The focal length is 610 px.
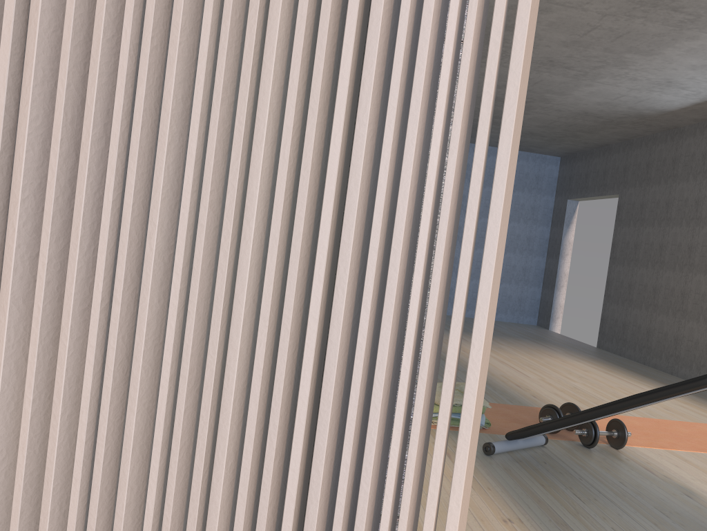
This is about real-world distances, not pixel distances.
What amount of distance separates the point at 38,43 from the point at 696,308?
6.97 m

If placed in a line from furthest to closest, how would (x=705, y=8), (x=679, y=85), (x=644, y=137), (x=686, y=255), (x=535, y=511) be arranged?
(x=644, y=137), (x=686, y=255), (x=679, y=85), (x=705, y=8), (x=535, y=511)

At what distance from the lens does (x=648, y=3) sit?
3.96 metres

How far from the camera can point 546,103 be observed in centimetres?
673

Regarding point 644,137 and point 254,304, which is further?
point 644,137

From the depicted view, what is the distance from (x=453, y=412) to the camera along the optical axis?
3542 millimetres

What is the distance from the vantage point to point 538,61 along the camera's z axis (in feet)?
17.6

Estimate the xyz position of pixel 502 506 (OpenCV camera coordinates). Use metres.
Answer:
(0.62, 1.00, 2.53)

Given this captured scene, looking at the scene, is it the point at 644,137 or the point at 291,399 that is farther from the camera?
the point at 644,137

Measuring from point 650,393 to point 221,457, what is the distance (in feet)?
7.77

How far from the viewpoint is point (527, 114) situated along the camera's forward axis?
24.1 feet

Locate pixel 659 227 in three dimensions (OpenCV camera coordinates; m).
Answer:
(3.59, -0.45, 7.17)

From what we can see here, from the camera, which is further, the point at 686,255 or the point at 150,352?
the point at 686,255

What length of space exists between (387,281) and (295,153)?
0.19m

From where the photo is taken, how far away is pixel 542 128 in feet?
26.2

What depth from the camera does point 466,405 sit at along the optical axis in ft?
2.50

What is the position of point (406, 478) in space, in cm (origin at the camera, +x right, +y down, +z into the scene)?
(7, 26, 76)

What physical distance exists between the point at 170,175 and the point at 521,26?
0.46 metres

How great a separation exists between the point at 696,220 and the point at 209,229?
701cm

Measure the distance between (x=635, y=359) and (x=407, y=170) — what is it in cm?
747

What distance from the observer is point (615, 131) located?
7.65m

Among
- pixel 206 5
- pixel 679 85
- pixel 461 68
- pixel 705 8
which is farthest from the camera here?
pixel 679 85

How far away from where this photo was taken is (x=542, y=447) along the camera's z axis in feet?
11.2
